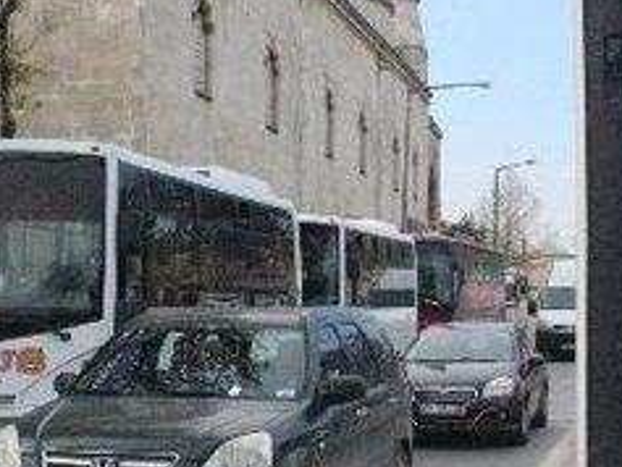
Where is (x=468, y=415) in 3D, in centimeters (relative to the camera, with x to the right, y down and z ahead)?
(177, 207, 1800)

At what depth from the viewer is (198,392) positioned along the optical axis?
9594 millimetres

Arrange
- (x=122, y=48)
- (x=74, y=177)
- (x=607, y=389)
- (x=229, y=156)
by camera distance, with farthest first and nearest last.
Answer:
1. (x=229, y=156)
2. (x=122, y=48)
3. (x=74, y=177)
4. (x=607, y=389)

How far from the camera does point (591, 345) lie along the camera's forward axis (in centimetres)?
685

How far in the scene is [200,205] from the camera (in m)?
17.9

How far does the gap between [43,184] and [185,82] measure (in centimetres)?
2819

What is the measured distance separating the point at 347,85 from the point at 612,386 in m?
61.1

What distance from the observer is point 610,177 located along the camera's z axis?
6858 mm

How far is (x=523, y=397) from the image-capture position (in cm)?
1861

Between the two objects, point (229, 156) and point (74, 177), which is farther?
point (229, 156)

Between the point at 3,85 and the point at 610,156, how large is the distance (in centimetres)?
1931

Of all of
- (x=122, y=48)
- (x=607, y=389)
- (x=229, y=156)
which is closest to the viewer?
(x=607, y=389)

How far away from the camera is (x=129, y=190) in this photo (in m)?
15.4

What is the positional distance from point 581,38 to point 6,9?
19.8m

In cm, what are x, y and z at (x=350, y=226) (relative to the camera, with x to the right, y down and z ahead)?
(78, -13, 3212)

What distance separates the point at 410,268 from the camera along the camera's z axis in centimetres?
3752

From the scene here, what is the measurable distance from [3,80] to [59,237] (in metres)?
10.8

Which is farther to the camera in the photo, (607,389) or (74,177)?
(74,177)

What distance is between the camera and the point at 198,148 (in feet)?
146

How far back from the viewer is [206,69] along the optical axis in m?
45.4

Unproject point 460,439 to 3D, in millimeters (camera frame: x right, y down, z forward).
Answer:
(1788, 2481, 19120)

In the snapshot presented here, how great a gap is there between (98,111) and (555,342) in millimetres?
14842
